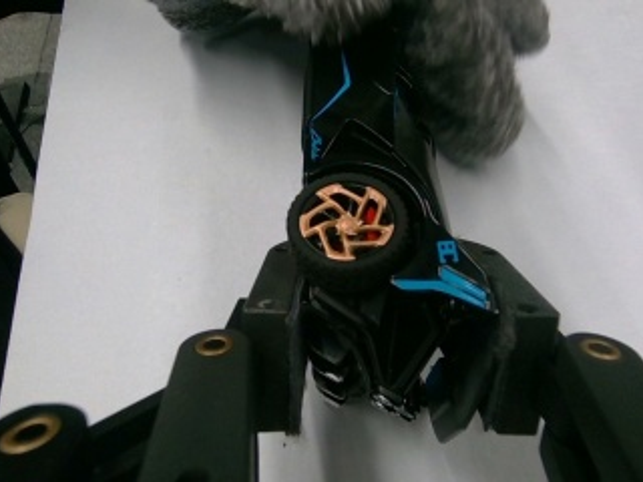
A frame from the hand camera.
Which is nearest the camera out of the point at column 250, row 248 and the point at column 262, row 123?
The point at column 250, row 248
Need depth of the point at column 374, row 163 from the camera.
8.2 centimetres
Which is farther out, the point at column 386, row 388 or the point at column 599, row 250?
The point at column 599, row 250
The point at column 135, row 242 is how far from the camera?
15.7 centimetres
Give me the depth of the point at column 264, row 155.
17.6 centimetres
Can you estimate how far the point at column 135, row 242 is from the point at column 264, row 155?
5.8 centimetres
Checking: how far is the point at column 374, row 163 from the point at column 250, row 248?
8.1 centimetres
